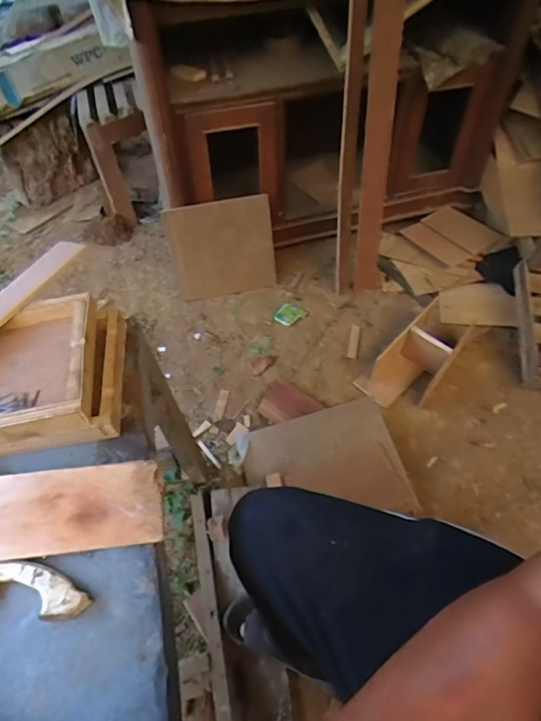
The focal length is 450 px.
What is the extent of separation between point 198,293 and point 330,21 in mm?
903

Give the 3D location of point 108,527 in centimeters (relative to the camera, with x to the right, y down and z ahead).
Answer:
(-19.7, 20.3, 55.0)

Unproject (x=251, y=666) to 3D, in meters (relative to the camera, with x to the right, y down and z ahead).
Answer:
(-0.037, 0.612, 0.905)

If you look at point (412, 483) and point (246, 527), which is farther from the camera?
point (412, 483)

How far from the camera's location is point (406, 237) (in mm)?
1699

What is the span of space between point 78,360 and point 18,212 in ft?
5.998

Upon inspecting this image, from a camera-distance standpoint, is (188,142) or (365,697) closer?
(365,697)

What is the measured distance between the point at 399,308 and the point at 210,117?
0.841m

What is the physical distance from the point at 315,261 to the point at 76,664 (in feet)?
4.504

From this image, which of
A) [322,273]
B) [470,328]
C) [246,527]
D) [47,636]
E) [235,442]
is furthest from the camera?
[322,273]

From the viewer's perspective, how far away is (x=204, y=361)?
4.774ft

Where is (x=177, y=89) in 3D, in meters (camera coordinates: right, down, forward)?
(-0.276, -0.804, 1.340)

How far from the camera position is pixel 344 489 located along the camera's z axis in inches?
44.85

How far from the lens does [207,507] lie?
1116mm

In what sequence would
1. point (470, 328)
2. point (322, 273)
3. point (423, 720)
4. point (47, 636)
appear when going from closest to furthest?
point (423, 720), point (47, 636), point (470, 328), point (322, 273)

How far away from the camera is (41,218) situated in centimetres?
205.5

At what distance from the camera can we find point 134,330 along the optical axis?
2.554 feet

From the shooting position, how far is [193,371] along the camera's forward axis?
1.429 metres

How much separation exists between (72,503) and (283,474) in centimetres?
67.6

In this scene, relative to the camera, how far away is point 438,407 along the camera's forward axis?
1.258 m

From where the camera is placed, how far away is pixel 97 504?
56.2 centimetres

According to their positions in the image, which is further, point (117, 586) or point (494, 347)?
point (494, 347)

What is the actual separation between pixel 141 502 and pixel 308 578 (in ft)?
0.729
